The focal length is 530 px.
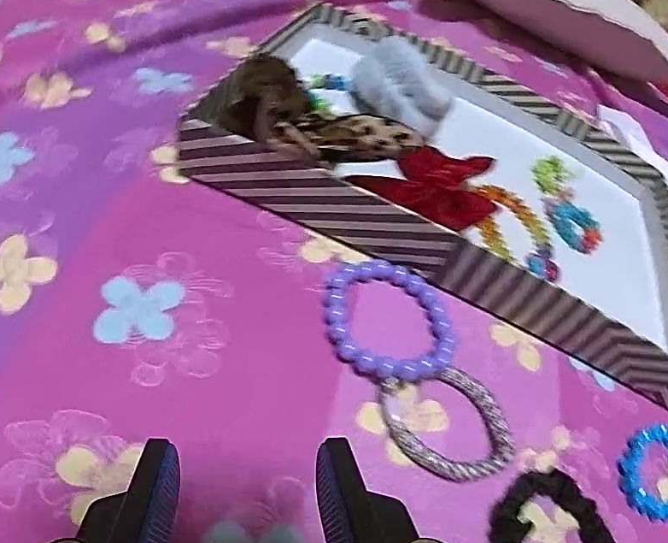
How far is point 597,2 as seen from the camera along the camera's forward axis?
20.41 inches

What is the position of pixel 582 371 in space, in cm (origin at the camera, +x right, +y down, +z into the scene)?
(13.9, 5.1, 26.5)

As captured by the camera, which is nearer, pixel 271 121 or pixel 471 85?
pixel 271 121

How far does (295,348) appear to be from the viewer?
222 millimetres

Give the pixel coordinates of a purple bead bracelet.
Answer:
(340, 314)

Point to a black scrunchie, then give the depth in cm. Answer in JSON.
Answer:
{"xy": [600, 536], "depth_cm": 19.5}

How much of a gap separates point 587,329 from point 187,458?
0.20 m

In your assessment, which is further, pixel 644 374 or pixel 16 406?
pixel 644 374

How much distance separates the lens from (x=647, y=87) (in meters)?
0.67

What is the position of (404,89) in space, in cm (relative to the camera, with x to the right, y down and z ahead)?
(4.7, -11.5, 31.9)

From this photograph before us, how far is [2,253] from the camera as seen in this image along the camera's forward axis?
0.21m

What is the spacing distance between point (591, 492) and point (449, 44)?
449 mm

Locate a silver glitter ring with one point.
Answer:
[494, 429]

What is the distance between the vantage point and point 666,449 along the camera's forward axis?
25.0cm

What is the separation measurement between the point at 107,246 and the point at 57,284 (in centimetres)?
3.1

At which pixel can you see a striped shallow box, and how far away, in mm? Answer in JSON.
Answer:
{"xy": [336, 207], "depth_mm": 253}

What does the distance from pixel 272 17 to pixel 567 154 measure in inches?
11.07

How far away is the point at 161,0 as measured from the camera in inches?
16.61

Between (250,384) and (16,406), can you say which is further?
(250,384)

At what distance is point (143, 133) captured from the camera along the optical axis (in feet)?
0.94

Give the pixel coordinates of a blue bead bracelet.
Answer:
[635, 481]

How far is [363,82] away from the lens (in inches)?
13.37
